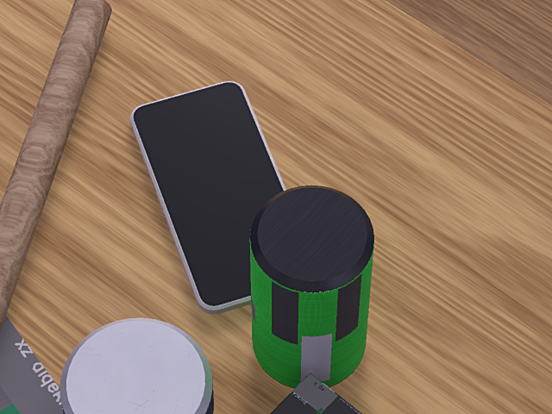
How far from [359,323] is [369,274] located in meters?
0.042

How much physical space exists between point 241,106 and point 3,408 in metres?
0.244

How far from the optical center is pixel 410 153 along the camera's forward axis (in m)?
1.198

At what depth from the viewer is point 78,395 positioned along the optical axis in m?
1.071

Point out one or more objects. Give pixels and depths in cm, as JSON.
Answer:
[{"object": "can", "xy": [310, 285], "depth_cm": 101.0}]

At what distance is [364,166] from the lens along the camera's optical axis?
1.193 metres

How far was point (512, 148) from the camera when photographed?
1.200m

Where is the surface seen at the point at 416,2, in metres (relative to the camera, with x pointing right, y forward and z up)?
(0.176, 2.437, 0.257)

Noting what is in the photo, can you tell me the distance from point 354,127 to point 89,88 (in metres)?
0.169

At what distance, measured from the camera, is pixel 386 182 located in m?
1.187

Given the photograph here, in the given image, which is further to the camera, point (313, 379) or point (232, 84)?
point (232, 84)

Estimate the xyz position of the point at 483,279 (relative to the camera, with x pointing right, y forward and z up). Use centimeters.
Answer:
(12.3, 115.1, -4.3)

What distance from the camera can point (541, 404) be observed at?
3.631 feet

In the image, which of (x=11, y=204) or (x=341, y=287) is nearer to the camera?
(x=341, y=287)

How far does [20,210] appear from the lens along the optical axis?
114.6 centimetres

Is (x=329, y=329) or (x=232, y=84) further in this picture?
(x=232, y=84)

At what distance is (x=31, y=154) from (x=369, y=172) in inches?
8.12

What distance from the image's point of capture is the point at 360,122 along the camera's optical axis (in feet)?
3.973
